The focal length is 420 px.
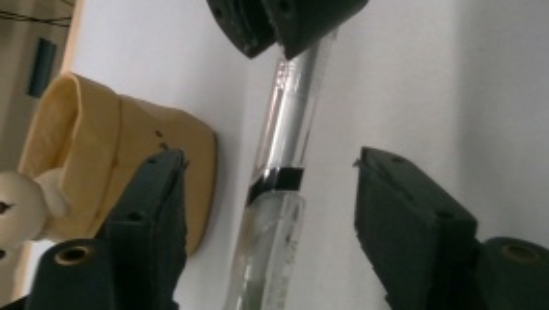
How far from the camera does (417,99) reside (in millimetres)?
151

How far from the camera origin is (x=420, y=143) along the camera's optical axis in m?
0.146

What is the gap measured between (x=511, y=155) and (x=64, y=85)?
0.593 feet

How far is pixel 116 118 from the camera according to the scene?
0.570 ft

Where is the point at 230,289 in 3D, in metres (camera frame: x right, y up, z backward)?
(-0.011, -0.032, -0.097)

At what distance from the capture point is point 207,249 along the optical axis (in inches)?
8.17

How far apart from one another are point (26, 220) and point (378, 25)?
15.4 cm

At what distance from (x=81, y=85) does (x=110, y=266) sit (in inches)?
4.95

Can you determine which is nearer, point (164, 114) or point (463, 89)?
point (463, 89)

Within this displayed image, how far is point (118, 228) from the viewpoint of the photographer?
69mm

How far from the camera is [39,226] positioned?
0.150 meters

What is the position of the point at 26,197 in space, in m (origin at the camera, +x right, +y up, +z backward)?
(-0.091, -0.016, -0.143)

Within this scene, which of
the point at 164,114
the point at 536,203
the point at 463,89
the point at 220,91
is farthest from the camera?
the point at 220,91

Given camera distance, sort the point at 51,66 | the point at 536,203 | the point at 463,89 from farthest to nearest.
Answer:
1. the point at 51,66
2. the point at 463,89
3. the point at 536,203

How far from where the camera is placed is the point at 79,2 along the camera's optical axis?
1.679ft

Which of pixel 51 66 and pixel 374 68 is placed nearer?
pixel 374 68

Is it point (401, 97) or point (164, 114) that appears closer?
point (401, 97)

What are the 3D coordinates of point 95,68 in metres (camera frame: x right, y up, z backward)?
(-0.167, 0.081, -0.372)

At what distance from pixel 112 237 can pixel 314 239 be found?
4.23 inches

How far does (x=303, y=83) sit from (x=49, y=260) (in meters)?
0.059

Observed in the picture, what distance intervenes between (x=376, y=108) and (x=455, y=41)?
34mm

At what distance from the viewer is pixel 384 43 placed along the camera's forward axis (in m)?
0.166

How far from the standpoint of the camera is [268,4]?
7.7 centimetres
